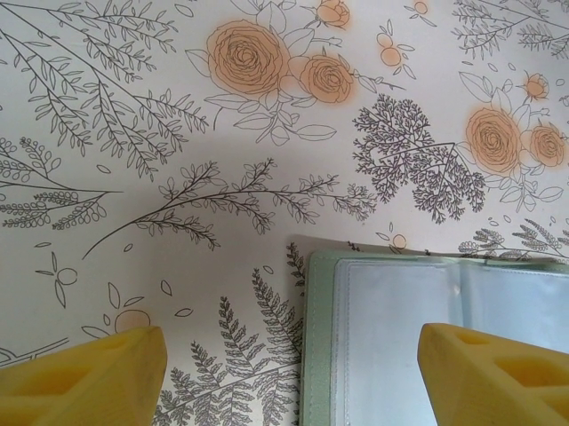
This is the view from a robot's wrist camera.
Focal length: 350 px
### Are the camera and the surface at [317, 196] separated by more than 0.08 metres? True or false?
True.

